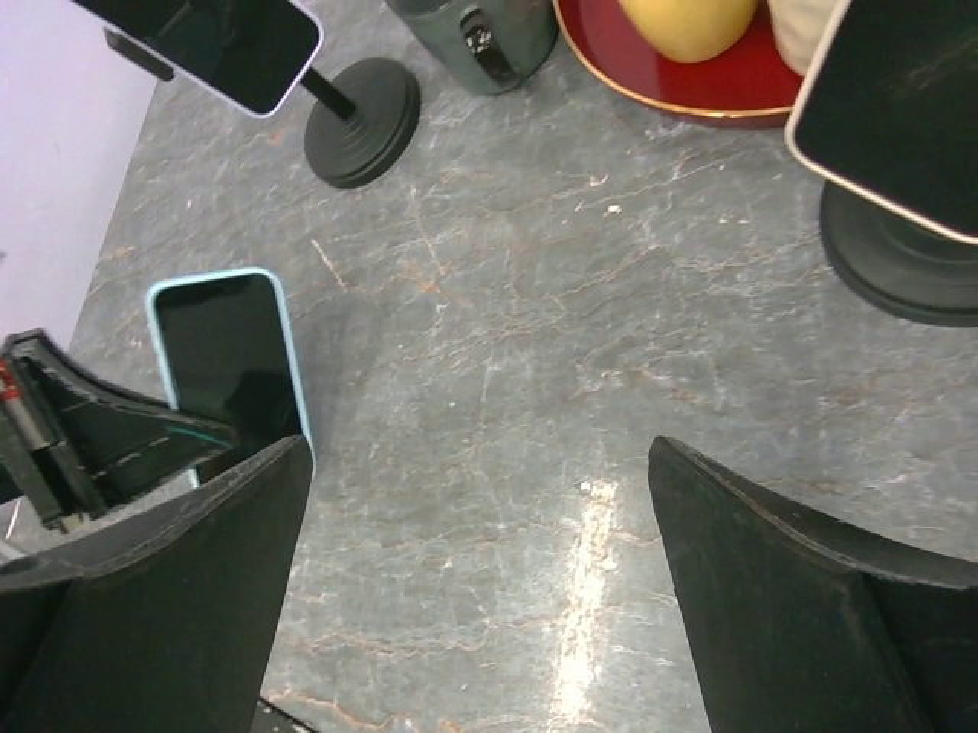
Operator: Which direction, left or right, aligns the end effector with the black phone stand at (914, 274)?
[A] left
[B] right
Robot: B
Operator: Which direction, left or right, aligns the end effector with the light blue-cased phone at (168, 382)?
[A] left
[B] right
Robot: A
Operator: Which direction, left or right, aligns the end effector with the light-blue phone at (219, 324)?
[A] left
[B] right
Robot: A
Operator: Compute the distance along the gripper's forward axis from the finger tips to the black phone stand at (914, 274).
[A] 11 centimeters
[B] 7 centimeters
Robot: A
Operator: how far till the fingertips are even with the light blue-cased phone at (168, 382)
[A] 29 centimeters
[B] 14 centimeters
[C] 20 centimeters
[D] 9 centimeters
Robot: B
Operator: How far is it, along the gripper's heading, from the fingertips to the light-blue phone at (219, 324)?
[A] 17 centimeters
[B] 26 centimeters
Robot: A
